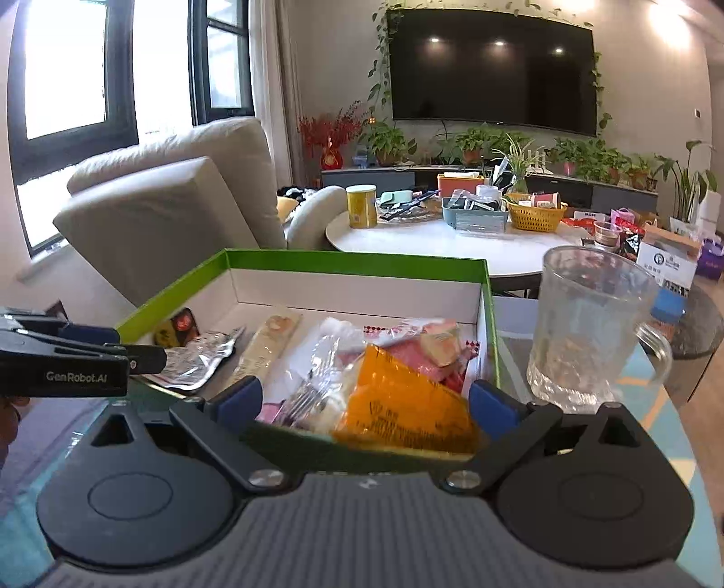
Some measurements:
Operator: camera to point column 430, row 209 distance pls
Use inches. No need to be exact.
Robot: 40 inches
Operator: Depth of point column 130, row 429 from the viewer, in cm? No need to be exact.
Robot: 6 centimetres
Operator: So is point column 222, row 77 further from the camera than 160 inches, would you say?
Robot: no
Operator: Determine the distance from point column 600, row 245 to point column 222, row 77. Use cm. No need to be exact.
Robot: 225 centimetres
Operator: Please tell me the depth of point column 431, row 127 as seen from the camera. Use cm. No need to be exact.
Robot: 217 centimetres
